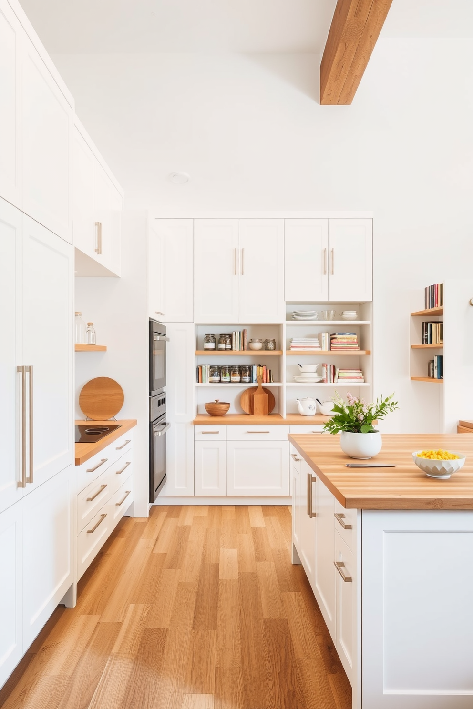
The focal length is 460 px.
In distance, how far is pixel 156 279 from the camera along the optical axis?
3824mm

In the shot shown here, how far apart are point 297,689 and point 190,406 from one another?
2.54 metres

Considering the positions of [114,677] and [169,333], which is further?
[169,333]

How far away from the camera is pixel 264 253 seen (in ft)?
13.5

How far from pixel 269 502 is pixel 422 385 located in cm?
178

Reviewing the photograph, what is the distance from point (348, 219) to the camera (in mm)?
4113

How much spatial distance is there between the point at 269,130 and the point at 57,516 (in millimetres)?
3177

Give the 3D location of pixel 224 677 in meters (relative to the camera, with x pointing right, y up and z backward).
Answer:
(-0.05, -1.28, -1.81)

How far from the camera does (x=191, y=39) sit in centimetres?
317

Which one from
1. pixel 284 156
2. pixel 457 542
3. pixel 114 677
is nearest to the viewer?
pixel 457 542

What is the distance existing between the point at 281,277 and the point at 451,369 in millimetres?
1633

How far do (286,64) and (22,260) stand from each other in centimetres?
263

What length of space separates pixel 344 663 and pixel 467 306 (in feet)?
9.69

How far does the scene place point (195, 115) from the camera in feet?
11.6

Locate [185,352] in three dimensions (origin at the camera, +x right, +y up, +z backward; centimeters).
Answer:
(-46, 2, -411)

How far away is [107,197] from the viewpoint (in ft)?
11.0

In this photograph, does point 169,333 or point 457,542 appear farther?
point 169,333

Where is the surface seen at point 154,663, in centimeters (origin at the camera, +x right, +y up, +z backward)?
(-34, -128, -189)

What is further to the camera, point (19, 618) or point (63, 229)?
point (63, 229)

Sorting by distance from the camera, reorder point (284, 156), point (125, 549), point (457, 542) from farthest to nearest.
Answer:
point (284, 156), point (125, 549), point (457, 542)

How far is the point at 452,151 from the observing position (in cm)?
387

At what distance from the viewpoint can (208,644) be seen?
2.02 meters

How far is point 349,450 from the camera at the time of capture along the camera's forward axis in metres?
2.04
